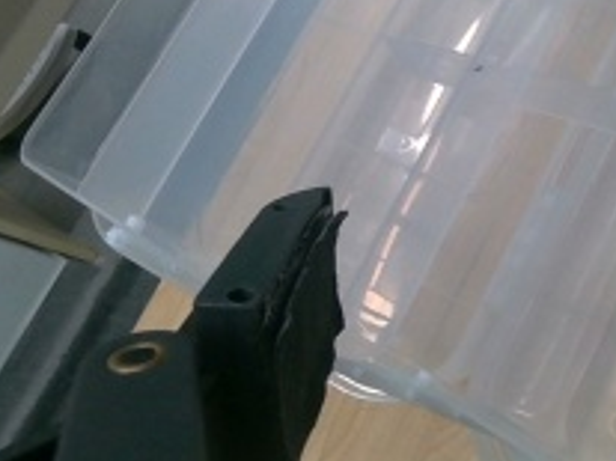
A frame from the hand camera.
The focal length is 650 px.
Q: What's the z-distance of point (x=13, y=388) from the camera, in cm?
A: 148.4 centimetres
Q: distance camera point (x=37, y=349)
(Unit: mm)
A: 1492 millimetres
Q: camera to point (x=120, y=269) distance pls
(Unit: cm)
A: 148.8 centimetres
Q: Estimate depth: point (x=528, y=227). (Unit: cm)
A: 32.5 centimetres
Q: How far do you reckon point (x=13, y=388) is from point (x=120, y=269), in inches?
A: 12.4 inches
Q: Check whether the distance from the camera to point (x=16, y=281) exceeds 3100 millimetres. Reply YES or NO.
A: NO
